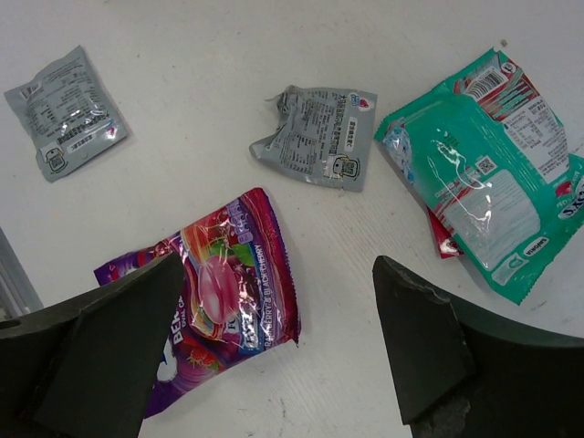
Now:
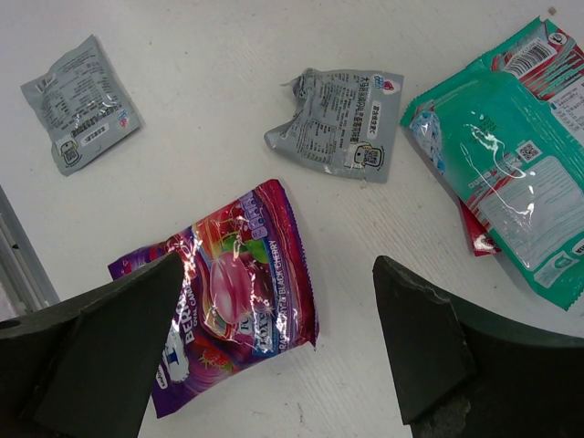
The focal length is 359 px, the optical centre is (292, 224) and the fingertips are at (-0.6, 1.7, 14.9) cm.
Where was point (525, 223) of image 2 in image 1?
[484, 228]
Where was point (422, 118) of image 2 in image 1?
[393, 133]
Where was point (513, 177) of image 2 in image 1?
[473, 188]
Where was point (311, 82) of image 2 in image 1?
[293, 99]
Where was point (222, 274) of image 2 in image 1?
[210, 276]
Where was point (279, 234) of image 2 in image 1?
[264, 238]
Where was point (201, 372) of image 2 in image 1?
[188, 371]
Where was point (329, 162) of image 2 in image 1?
[310, 173]
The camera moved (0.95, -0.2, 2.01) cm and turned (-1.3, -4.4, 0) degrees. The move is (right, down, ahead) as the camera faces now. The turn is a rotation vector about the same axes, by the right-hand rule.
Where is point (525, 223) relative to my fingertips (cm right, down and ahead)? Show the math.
In image 1: (484, 228)
Lens distortion: small
Corrected for the turn = (484, 228) rotated by (1.3, 4.4, 0) degrees = (521, 220)
Parallax in x = 521 - 525 = -4 px, too small to triangulate
Estimated depth: about 24.1 cm
Right of the camera: about 15.9 cm
Down from the camera: about -0.1 cm
Offset = (right, down, depth) - fingertips = (15.9, -0.1, 24.1) - (-0.6, 1.7, 14.9) = (16.5, -1.8, 9.2) cm
Between the fingers? no
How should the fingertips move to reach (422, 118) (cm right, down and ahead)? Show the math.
In image 1: (393, 133)
Lens distortion: small
Corrected for the turn = (393, 133) rotated by (1.3, 4.4, 0) degrees = (424, 122)
Parallax in y = 122 - 118 = 4 px, too small to triangulate
Estimated depth: about 26.4 cm
Right of the camera = (x - centre x) * depth / focal length = (422 - 292) * 26.4 / 359 = 9.6 cm
Down from the camera = (y - centre y) * depth / focal length = (118 - 224) * 26.4 / 359 = -7.8 cm
Offset = (right, down, depth) - fingertips = (9.6, -7.8, 26.4) - (-0.6, 1.7, 14.9) = (10.2, -9.5, 11.5) cm
Between the fingers? no
